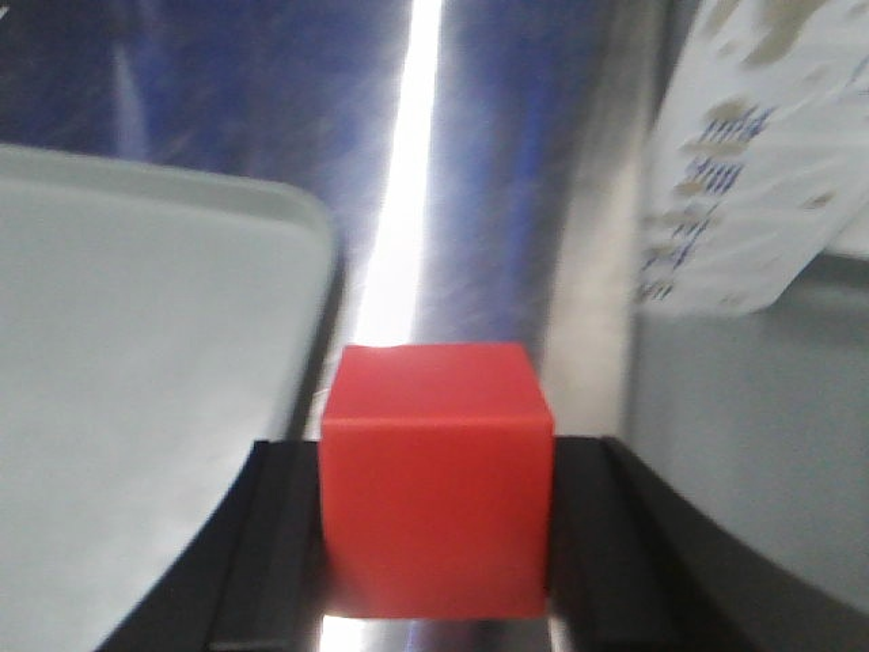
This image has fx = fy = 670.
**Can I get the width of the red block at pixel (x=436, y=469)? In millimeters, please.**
35

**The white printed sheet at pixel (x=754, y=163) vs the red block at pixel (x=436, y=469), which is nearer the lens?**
red block

